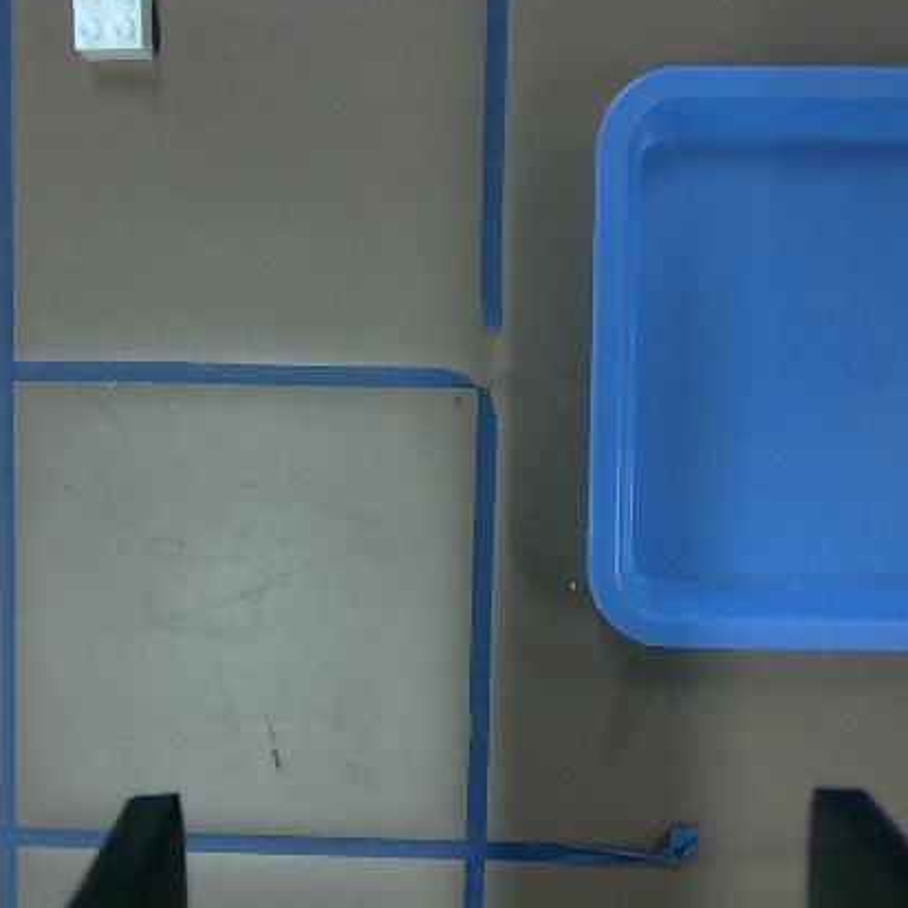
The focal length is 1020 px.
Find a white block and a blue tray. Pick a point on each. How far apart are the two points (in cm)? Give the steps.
White block: pixel (111, 12), depth ≈ 47.9 cm
Blue tray: pixel (860, 272), depth ≈ 49.2 cm
Difference across the image ≈ 37.7 cm
Depth difference = 49.2 - 47.9 = 1.3 cm
Total distance = √(difference across the image² + depth difference²) = √(37.7² + 1.3²) = 37.7 cm
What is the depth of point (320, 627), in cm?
51.4
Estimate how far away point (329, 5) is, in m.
0.492
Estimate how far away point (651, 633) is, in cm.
47.8
